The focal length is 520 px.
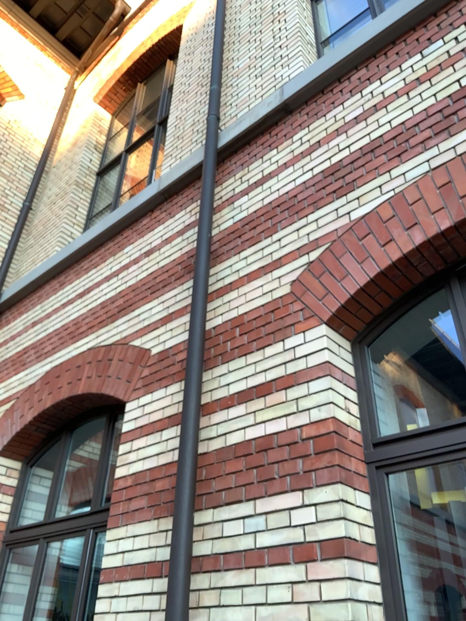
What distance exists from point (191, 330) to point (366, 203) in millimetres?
1256

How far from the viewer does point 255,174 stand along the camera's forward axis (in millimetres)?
3600

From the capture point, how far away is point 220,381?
9.53 ft

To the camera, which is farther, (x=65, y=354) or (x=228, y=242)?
(x=65, y=354)

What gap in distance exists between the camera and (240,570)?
2.24 metres

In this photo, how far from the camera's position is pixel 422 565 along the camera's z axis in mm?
2105

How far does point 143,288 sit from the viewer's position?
394 centimetres

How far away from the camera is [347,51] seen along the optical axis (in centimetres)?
336

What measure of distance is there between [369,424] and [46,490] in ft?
10.9

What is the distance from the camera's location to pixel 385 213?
8.59 feet

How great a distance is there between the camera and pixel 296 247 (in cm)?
296

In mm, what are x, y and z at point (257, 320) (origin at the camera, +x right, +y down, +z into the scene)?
(142, 90, 2924)

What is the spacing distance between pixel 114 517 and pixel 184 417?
0.71 metres

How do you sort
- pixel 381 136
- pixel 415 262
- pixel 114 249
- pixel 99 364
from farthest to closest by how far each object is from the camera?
pixel 114 249 → pixel 99 364 → pixel 381 136 → pixel 415 262

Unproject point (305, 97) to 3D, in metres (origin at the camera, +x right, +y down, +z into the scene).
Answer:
(0.51, -1.44, 3.62)

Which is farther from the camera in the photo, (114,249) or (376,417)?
(114,249)

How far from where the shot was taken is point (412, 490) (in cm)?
240

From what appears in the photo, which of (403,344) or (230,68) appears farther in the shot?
(230,68)

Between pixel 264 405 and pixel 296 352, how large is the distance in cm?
31

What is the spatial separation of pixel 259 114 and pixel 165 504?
106 inches

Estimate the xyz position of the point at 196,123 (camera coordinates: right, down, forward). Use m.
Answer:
(-0.33, -1.67, 4.82)

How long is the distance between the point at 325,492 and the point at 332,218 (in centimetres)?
145

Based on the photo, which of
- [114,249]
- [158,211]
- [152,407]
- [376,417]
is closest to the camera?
[376,417]
